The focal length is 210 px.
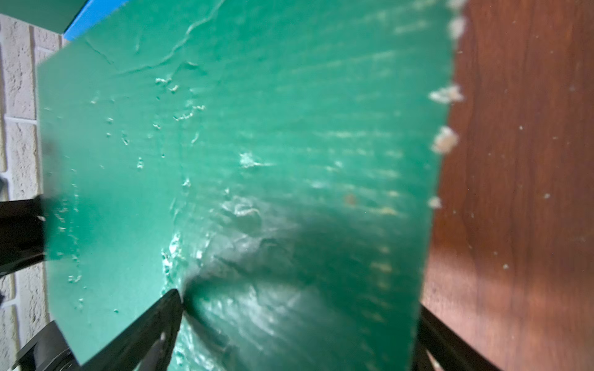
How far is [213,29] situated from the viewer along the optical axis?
0.07m

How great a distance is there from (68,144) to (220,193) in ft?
0.56

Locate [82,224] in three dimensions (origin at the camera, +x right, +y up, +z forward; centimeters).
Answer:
(-15.5, -2.9, 15.7)

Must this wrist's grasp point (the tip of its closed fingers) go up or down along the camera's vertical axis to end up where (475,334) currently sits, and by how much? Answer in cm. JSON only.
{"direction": "down", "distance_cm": 3.5}

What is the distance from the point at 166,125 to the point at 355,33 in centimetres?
8.1

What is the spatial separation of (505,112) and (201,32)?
157 millimetres

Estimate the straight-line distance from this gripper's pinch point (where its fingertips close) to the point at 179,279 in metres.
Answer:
0.05

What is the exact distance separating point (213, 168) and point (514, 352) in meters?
0.19

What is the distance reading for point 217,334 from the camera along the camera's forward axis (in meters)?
0.09

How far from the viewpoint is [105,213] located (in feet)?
0.44

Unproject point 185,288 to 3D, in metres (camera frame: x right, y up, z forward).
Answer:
(-0.048, -0.046, 0.097)

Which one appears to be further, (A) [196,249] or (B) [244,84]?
(A) [196,249]

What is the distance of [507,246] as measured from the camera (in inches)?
4.60

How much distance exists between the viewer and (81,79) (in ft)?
0.46

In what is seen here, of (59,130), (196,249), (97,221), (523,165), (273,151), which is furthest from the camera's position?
(59,130)

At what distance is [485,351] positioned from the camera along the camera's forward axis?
124mm

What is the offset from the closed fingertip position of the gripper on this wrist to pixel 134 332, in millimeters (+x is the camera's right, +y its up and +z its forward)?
(-52, 4, -25)

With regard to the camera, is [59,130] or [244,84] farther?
[59,130]

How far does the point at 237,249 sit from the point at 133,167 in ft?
0.26

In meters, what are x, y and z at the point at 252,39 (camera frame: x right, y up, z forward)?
(-0.010, 0.039, 0.060)

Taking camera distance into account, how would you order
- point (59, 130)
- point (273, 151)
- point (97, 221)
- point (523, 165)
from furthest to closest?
point (59, 130) → point (97, 221) → point (523, 165) → point (273, 151)

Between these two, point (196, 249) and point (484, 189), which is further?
point (484, 189)

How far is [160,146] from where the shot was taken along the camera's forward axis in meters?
0.10

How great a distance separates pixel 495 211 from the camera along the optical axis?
0.391 feet

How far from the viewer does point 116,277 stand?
0.433 feet

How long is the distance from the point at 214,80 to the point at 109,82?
9.2cm

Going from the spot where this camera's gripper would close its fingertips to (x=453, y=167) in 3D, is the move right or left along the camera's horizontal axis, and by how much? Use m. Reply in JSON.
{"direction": "right", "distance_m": 0.102}
